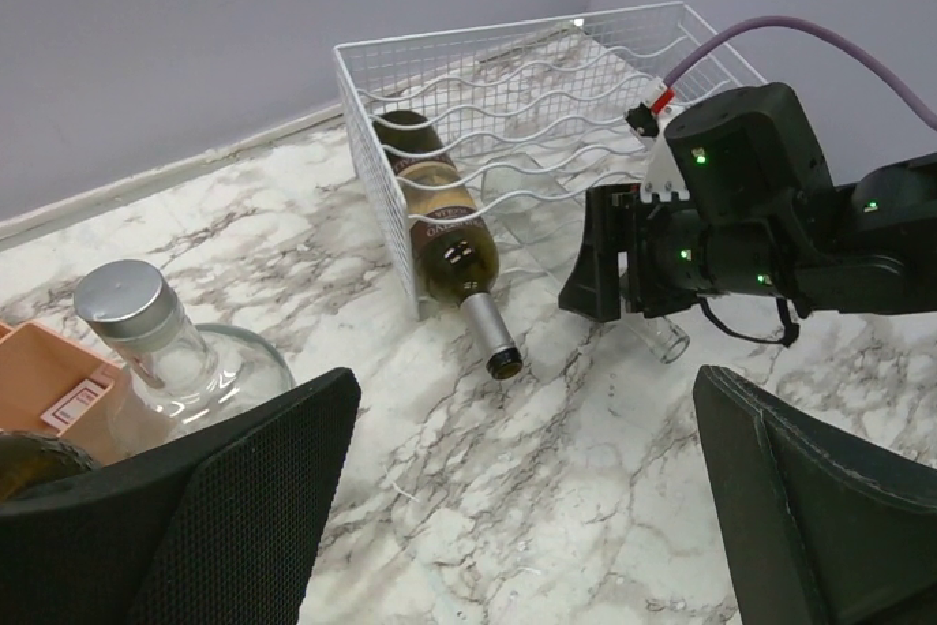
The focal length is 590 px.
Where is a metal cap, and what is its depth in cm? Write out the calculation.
Position in the image: (128, 304)
Endpoints: (109, 264), (141, 337)
Apparent span = √((141 − 109)² + (337 − 264)²) = 80 px
Physical span ≈ 3.5 cm
Depth = focal length × physical span ÷ apparent span = 590 × 3.5 ÷ 80 = 25.8 cm
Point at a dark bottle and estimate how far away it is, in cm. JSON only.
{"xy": [19, 460], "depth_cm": 22.3}
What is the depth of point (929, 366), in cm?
57.1
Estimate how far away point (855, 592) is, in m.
0.074
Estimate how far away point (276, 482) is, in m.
0.104
